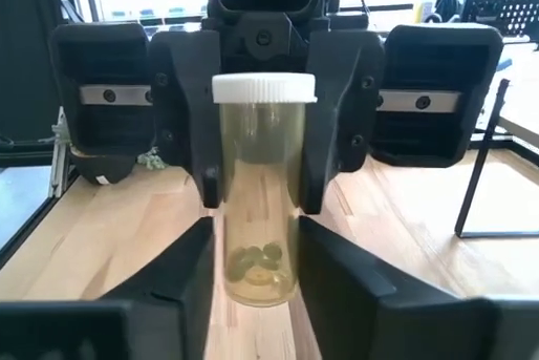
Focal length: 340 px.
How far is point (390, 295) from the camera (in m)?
0.06
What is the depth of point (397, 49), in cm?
14.6
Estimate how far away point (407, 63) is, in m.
0.15
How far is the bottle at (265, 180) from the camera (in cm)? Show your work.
Physical size ≈ 6.3 cm
Edge pixels: (263, 74), (269, 306)
Size in the image = sqrt((269 - 263)^2 + (306 - 74)^2) = 232 px
Depth = focal length * physical size / size in the image = 340 * 6.3 / 232 = 9.2 cm
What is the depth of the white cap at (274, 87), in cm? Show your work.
Physical size ≈ 2.6 cm
Edge pixels: (213, 88), (314, 87)
Size in the image = sqrt((314 - 213)^2 + (88 - 87)^2) = 101 px
Depth = focal length * physical size / size in the image = 340 * 2.6 / 101 = 8.8 cm
